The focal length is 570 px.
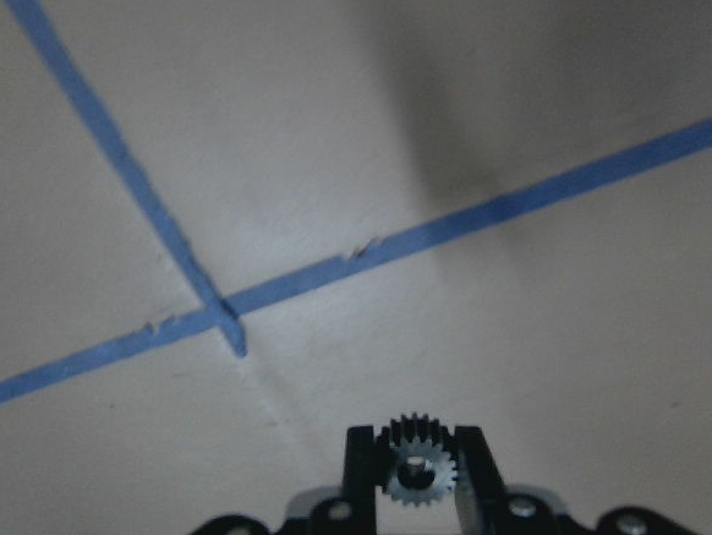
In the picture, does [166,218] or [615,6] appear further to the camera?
[166,218]

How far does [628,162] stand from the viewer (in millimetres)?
185

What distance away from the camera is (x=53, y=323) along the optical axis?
0.757 ft

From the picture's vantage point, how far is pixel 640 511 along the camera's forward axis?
0.106 metres

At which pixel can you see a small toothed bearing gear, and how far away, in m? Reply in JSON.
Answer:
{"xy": [419, 467], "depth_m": 0.143}

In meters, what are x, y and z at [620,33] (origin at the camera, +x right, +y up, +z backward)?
(0.080, 0.071, -0.167)

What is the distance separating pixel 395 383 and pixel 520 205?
89 mm

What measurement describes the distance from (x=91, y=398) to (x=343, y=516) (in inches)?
6.88

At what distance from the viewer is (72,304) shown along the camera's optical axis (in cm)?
22.6

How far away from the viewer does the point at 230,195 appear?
7.88 inches

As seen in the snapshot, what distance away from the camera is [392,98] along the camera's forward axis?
0.181m

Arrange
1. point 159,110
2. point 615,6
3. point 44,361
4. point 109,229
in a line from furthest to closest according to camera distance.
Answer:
point 44,361
point 109,229
point 159,110
point 615,6

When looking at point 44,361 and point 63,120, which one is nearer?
point 63,120

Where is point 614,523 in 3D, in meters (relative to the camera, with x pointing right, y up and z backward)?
(0.049, -0.048, -0.105)

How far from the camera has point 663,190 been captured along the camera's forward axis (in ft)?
0.618

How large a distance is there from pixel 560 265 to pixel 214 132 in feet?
0.428

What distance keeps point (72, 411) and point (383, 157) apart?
177 mm

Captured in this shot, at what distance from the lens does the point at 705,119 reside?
0.177 meters
